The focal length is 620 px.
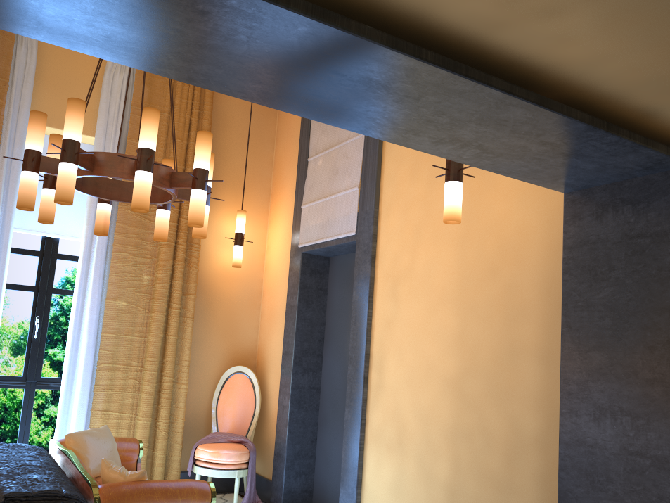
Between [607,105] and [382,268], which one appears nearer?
[607,105]

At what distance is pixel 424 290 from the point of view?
3.95m

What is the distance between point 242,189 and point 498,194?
312 centimetres

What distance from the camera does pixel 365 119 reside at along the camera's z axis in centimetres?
215

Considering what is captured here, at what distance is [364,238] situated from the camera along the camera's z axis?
4568 millimetres

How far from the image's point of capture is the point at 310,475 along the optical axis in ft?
17.1

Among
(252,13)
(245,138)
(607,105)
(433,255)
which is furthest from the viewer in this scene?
(245,138)

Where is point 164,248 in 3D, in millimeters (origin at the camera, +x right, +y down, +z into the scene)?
(-1468, -24, 5353)

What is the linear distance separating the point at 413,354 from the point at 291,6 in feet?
9.25

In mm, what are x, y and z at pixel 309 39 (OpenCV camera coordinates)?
(-66, -549, 1633)

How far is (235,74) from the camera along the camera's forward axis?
1.87 m

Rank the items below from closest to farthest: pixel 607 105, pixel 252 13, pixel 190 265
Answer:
pixel 252 13 < pixel 607 105 < pixel 190 265

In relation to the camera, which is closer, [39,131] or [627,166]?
[627,166]

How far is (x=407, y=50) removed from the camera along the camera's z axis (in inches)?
66.0

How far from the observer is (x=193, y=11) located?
154cm

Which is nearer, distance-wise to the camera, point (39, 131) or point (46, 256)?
point (39, 131)

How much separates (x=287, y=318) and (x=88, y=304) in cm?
164

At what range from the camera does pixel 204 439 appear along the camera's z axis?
523cm

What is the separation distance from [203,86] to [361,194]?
2.80 m

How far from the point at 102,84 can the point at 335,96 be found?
4058 mm

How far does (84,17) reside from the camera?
63.0 inches

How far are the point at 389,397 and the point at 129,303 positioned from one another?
2.43 meters

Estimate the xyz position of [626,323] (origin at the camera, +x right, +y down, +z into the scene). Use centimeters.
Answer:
(117, 29, 250)
